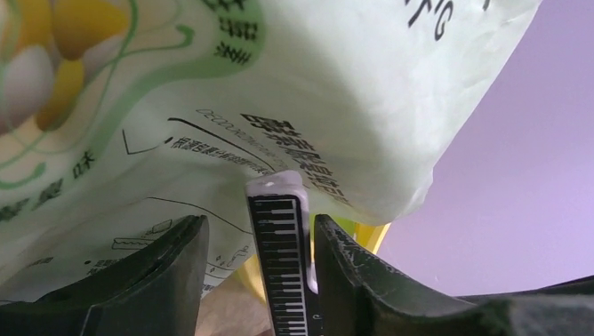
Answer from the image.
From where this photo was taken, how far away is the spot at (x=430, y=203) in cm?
68.4

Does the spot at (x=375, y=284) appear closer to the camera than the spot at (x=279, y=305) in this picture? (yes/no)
Yes.

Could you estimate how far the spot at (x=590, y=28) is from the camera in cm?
63.9

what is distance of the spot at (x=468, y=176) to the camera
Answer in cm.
66.8

